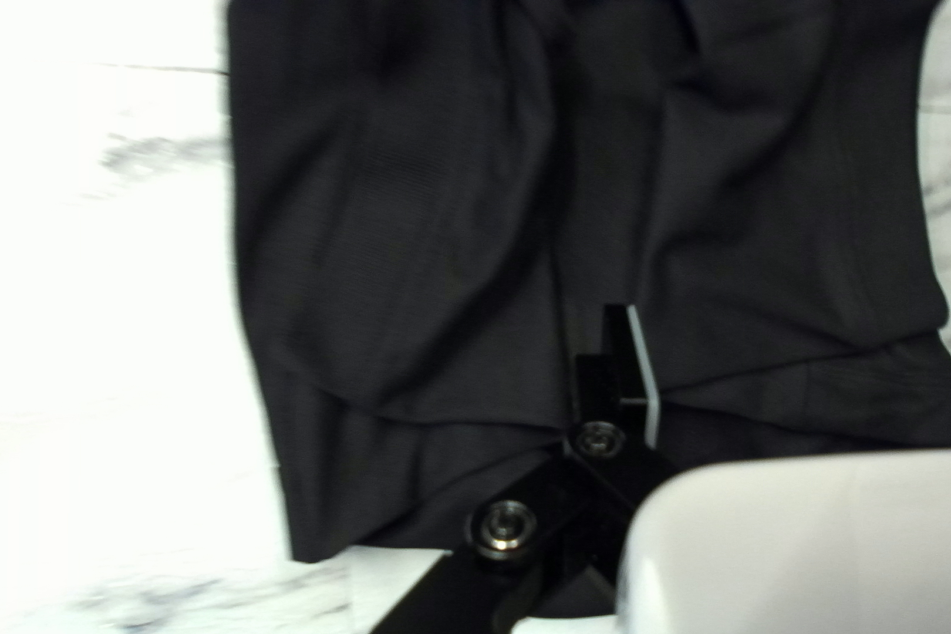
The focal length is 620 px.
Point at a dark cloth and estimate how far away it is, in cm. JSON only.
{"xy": [522, 161], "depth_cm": 21.4}
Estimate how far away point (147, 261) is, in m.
0.21
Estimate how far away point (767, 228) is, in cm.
25.1
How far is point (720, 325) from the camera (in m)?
0.25
